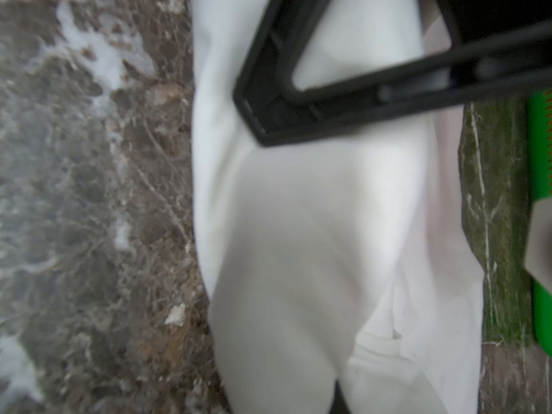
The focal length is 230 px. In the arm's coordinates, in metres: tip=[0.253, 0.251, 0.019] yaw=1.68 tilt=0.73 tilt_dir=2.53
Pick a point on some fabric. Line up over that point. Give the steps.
Fabric: pixel (385, 339)
Going straight down, the gripper lands at: (275, 329)
Error right in the image ≈ 0.067 m
Error up in the image ≈ -0.016 m
Image right, in the arm's axes = (cos(yaw), sin(yaw)) = (cos(1.68), sin(1.68)) = (-0.109, 0.994)
Image up, in the arm's axes = (-sin(yaw), cos(yaw)) = (-0.994, -0.109)
Move = error right · image right + error up · image up = 0.067 · (-0.109, 0.994) + (-0.016) · (-0.994, -0.109) = (0.009, 0.068) m
New position = tip + move = (0.253, 0.251) + (0.009, 0.068) = (0.262, 0.319) m
Distance to move = √(0.009² + 0.068²) = 0.069 m
Lined up before the move (within 0.02 m)? 0.069 ≥ 0.02, so no
